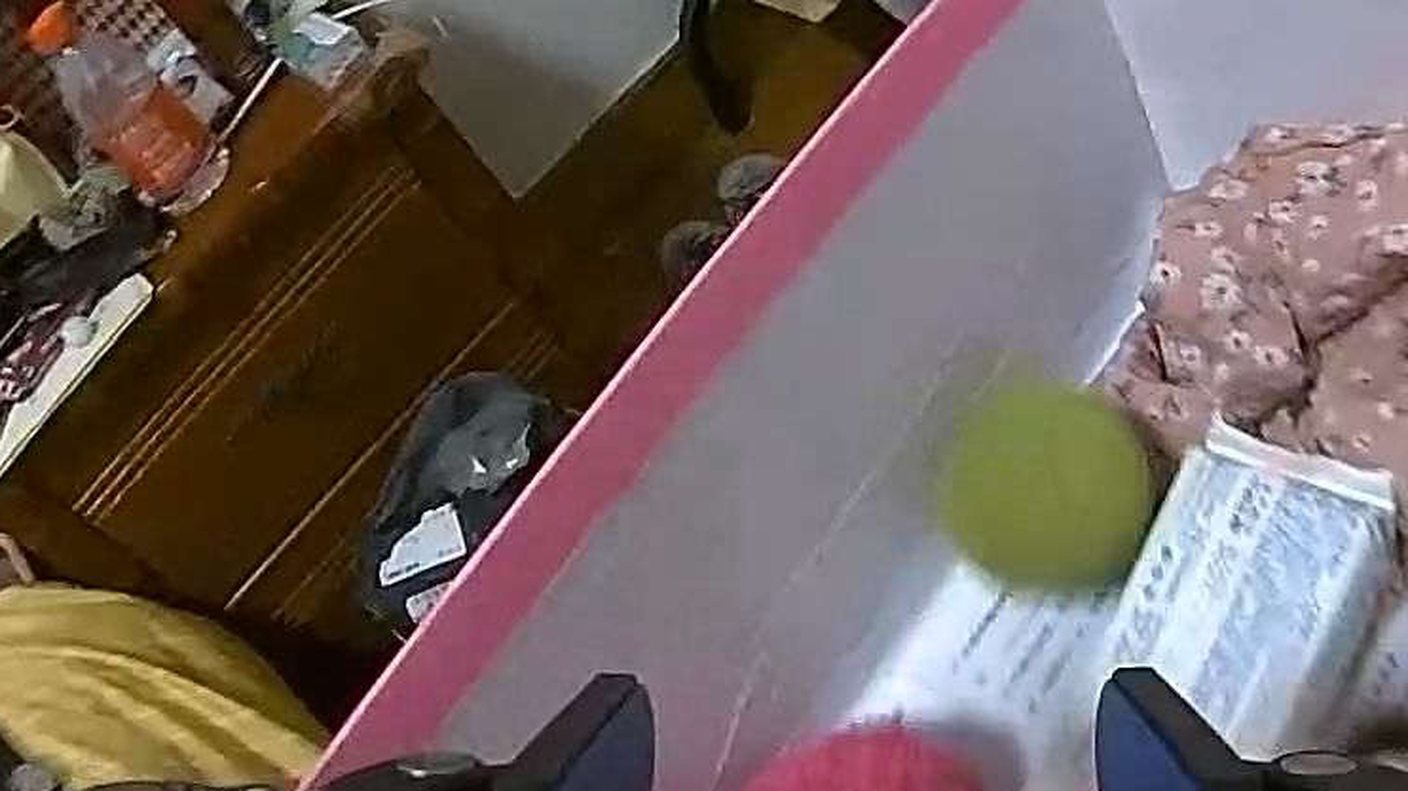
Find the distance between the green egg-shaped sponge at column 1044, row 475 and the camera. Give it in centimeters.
26.3
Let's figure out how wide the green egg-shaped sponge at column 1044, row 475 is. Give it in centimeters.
4.1
